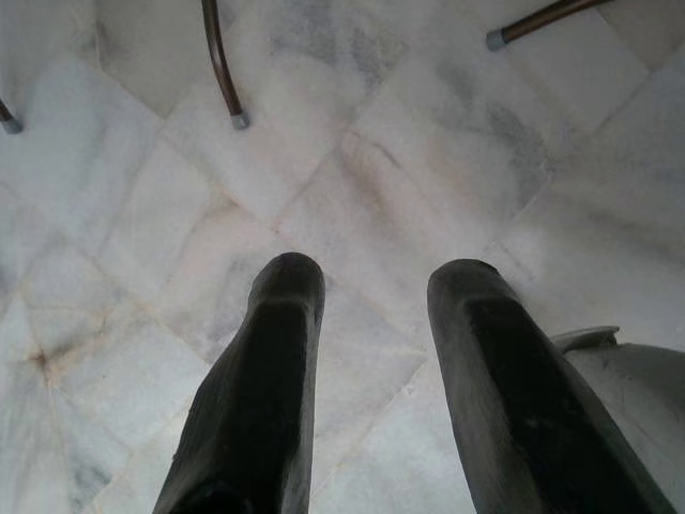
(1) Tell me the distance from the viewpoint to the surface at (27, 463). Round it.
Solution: ~0.74 meters
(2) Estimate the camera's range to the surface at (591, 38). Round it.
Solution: ~0.56 meters
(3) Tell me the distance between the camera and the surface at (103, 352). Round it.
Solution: ~0.70 meters
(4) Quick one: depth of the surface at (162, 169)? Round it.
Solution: ~0.68 meters
